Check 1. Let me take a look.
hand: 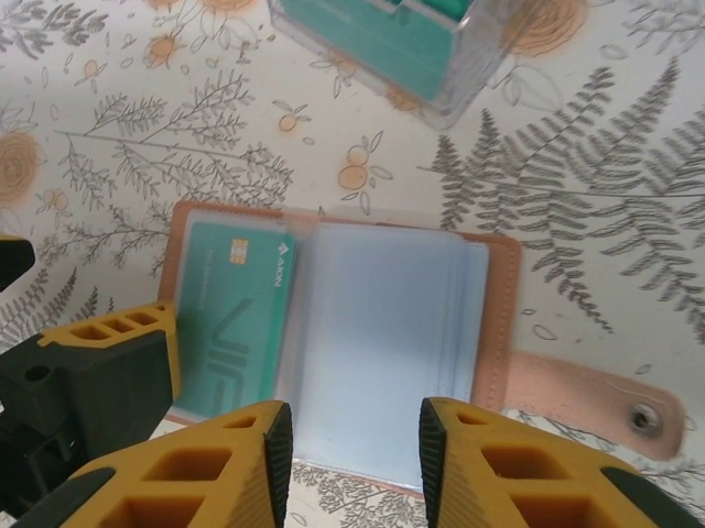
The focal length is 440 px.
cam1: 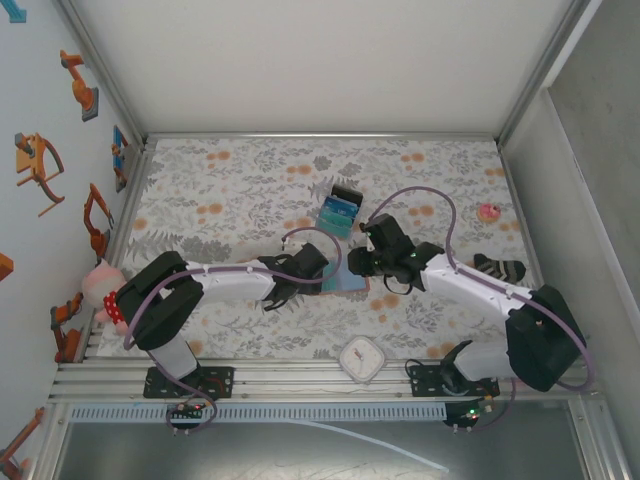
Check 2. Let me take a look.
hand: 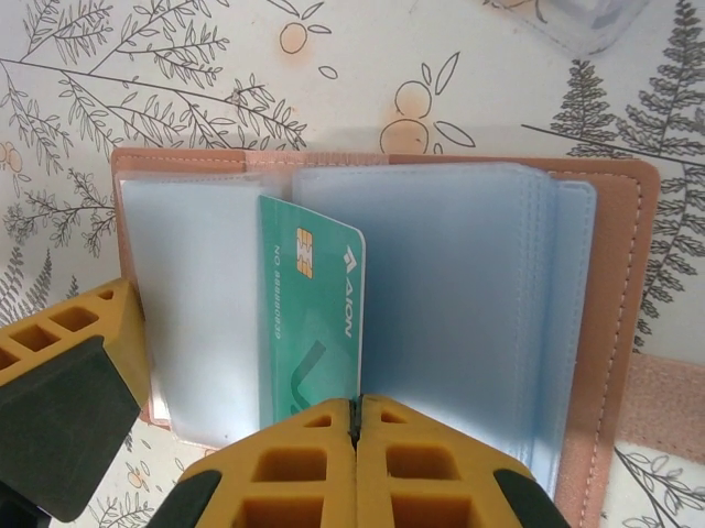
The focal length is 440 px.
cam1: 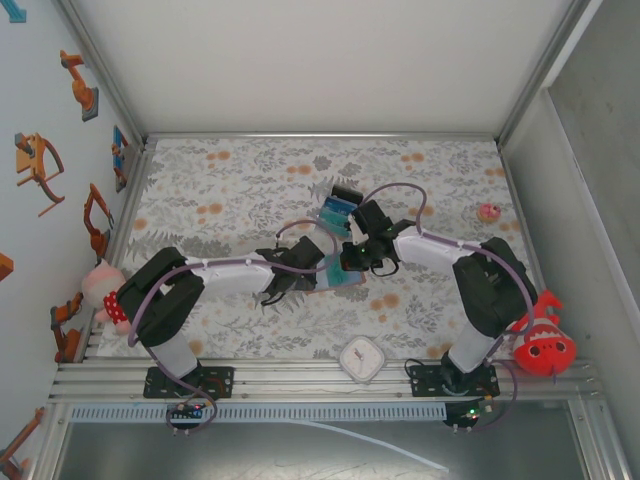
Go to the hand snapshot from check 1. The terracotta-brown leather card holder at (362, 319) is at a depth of 0.182 m.
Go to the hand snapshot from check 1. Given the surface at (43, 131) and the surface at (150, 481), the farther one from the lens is the surface at (43, 131).
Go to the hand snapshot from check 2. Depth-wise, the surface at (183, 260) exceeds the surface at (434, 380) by 0.026 m.
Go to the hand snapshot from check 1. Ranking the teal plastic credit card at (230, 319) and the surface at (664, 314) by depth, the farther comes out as the teal plastic credit card at (230, 319).
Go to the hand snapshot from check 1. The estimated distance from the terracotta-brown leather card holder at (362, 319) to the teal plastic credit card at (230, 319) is 0.059 m.
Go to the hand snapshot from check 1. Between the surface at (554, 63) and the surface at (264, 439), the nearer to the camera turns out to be the surface at (264, 439).
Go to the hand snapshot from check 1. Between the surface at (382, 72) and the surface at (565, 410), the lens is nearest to the surface at (565, 410).
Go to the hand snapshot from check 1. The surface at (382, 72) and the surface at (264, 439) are 0.161 m apart.
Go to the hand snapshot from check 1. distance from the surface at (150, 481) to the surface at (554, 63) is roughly 0.188 m
